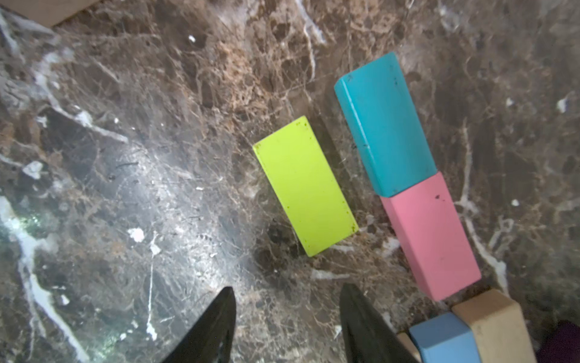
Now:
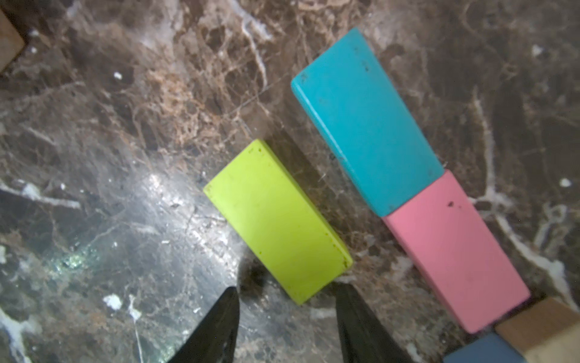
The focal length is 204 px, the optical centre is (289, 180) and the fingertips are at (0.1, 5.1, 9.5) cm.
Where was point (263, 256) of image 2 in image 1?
[289, 210]
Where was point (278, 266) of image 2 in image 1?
[300, 221]
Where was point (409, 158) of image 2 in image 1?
[414, 156]
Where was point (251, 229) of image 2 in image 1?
[284, 187]
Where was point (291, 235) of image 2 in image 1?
[315, 198]
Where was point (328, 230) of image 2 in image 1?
[345, 200]
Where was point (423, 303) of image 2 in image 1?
[402, 279]
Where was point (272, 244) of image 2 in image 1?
[299, 201]
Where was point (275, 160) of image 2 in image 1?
[314, 135]
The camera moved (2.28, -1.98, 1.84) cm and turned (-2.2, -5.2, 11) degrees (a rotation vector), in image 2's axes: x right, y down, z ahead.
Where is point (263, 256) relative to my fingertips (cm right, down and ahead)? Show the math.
Same point in image 1: (289, 210)
Lens distortion: small
Without the rotation = (289, 210) rotated by (2.2, 5.2, -11) degrees = (312, 200)
Parallax in y = 200 − 256 = -56 px
Pixels from centre = 200 − 180 = 20 px
Depth = (focal length × move down − pixels from centre × move ahead) / parallax = (204 × (-1.98) − 20 × 1.84) / (-56) = (-403.92 − 36.8) / (-56) = -440.72 / (-56) = 7.9 cm
Right of the camera = (x − centre x) × depth / focal length = (263 − 289) × 7.9 / 204 = -1.0 cm
Down from the camera = (y − centre y) × depth / focal length = (256 − 180) × 7.9 / 204 = 2.9 cm
From the fingertips = (right, down, depth) − fingertips = (-1.0, 2.9, 7.9) − (0.1, 5.1, 9.5) = (-1.1, -2.2, -1.6) cm
Between the fingers? no
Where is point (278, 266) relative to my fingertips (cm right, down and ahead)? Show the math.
Same point in image 1: (300, 221)
Lens distortion: small
Without the rotation = (300, 221) rotated by (2.2, 5.2, -11) degrees = (325, 209)
Parallax in y = 209 − 266 = -57 px
Pixels from centre = 209 − 180 = 29 px
Depth = (focal length × move down − pixels from centre × move ahead) / parallax = (204 × (-1.98) − 29 × 1.84) / (-57) = (-403.92 − 53.36) / (-57) = -457.28 / (-57) = 8.0 cm
Right of the camera ≈ -0.4 cm
Down from the camera ≈ 3.2 cm
From the fingertips = (right, down, depth) − fingertips = (-0.4, 3.2, 8.0) − (0.1, 5.1, 9.5) = (-0.5, -1.9, -1.5) cm
Between the fingers? no
